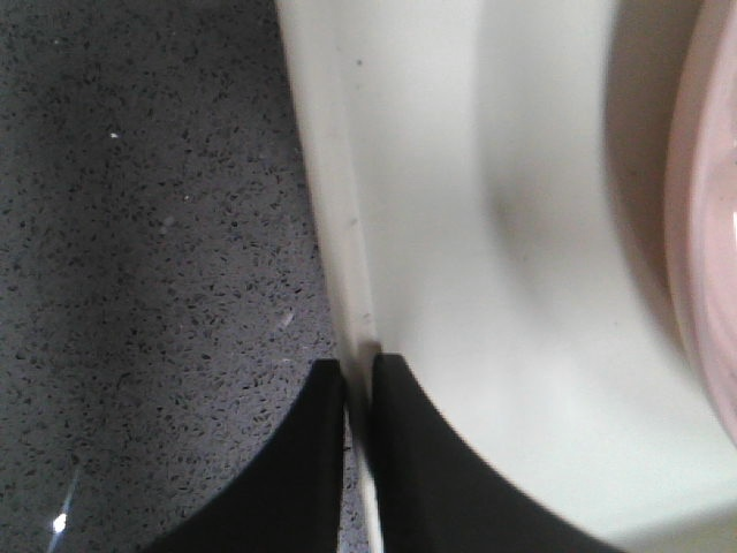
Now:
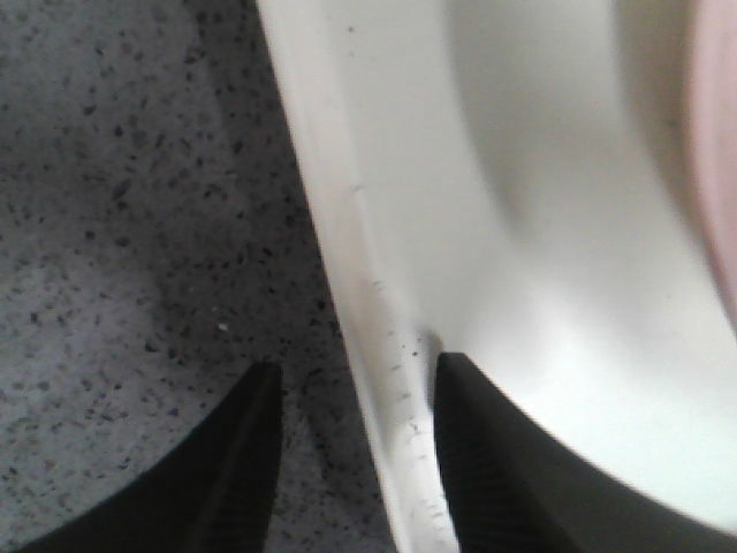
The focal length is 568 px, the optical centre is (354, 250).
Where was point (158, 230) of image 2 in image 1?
[36, 283]
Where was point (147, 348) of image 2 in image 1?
[17, 357]
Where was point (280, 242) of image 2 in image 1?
[113, 293]
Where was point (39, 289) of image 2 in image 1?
out of view
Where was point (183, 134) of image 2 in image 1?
[61, 228]
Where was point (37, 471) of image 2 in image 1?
out of view
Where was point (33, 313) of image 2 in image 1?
out of view
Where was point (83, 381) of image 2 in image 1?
out of view
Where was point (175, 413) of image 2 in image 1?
[29, 402]
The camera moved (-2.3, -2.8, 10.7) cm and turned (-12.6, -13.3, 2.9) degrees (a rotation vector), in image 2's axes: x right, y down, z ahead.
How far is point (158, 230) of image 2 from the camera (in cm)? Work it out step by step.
In image 1: (36, 283)
Lens distortion: small
Corrected for the turn = (36, 283) rotated by (12.6, 13.3, -2.9) degrees = (189, 171)
Disparity in y = 171 − 230 = -59 px
Pixels from centre = 171 − 250 = -79 px
Depth = (focal length × move down − pixels from centre × move ahead) / disparity = (568 × (-2.8) − (-79) × 10.7) / (-59) = (-1590.4 − (-845.3)) / (-59) = -745.1 / (-59) = 12.6 cm
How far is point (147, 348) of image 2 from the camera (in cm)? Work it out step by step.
In image 1: (17, 357)
Lens distortion: small
Corrected for the turn = (17, 357) rotated by (12.6, 13.3, -2.9) degrees = (183, 238)
Disparity in y = 238 − 348 = -110 px
Pixels from centre = 238 − 250 = -12 px
Depth = (focal length × move down − pixels from centre × move ahead) / disparity = (568 × (-2.8) − (-12) × 10.7) / (-110) = (-1590.4 − (-128.4)) / (-110) = -1462 / (-110) = 13.3 cm
